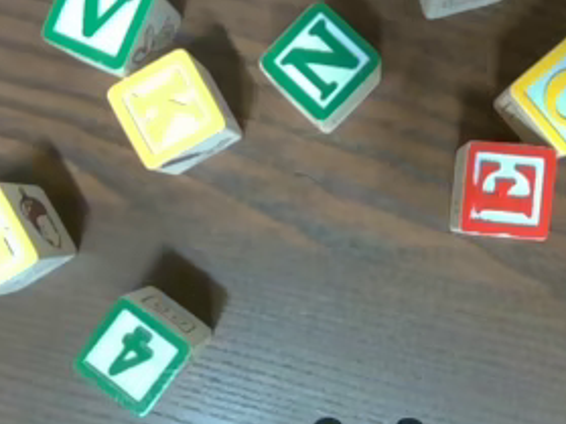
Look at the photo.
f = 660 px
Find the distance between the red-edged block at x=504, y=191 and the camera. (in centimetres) 21.4
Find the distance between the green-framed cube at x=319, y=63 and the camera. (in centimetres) 21.4
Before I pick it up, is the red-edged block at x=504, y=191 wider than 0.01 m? yes
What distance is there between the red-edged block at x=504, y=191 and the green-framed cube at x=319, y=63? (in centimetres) 7.3
